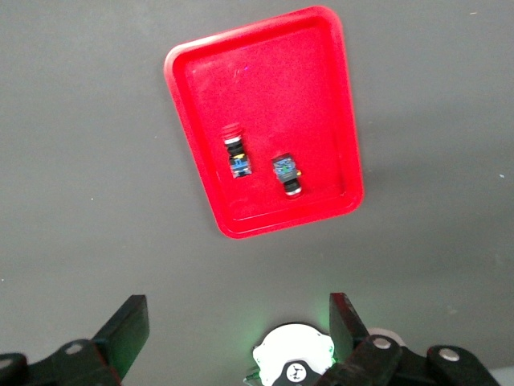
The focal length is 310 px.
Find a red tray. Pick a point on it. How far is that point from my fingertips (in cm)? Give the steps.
Where the fingertips would meet: pixel (239, 314), depth ≈ 16.4 cm
Red tray: pixel (271, 75), depth ≈ 49.1 cm
Forward = object depth − fingertip depth = 49.1 − 16.4 = 32.7 cm
Right of the fingertips ≈ 3.0 cm
Down from the fingertips ≈ -25.3 cm
Distance = √(forward² + right² + down²) = √(32.7² + 3.0² + (-25.3)²) = 41.5 cm
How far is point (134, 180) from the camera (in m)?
0.558
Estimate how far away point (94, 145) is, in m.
0.530
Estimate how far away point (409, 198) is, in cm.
58.4
